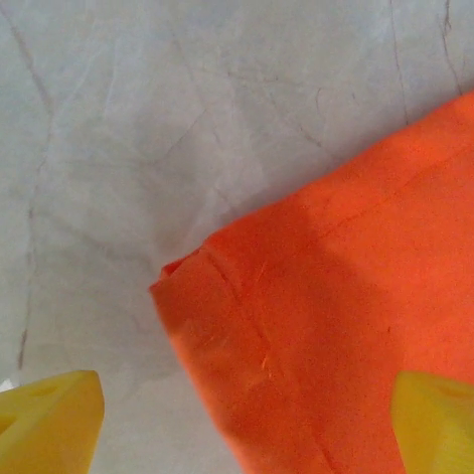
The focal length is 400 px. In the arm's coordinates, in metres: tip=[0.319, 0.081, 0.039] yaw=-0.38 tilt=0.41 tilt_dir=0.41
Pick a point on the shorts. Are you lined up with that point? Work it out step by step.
Shorts: at (411, 263)
Going straight down, the gripper lands at: (230, 364)
Gap right in the image ≈ 0.058 m
Gap up in the image ≈ 0.023 m
Image right, in the arm's axes = (cos(yaw), sin(yaw)) = (cos(-0.38), sin(-0.38)) = (0.929, -0.371)
Image up, in the arm's axes = (-sin(yaw), cos(yaw)) = (0.371, 0.929)
Move = gap right × image right + gap up × image up = 0.058 × (0.929, -0.371) + 0.023 × (0.371, 0.929) = (0.062, 0.000) m
New position = tip + move = (0.319, 0.081) + (0.062, 0.000) = (0.381, 0.081) m
Length of the move = √(0.062² + 0.000²) = 0.062 m
Lined up (within 0.02 m)? 0.062 ≥ 0.02, so no
